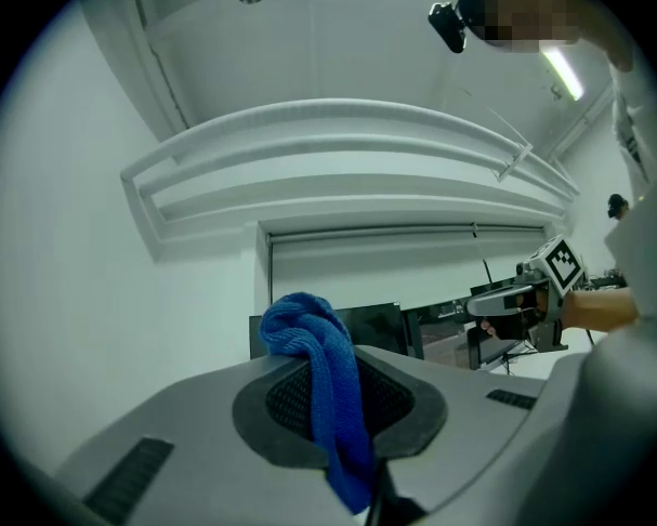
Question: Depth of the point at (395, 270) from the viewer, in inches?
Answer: 42.9 in

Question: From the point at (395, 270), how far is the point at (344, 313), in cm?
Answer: 63.5 cm

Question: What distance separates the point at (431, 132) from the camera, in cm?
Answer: 68.6 cm

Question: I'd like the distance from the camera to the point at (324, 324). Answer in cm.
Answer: 9.5 cm

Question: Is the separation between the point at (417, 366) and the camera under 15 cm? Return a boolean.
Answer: true

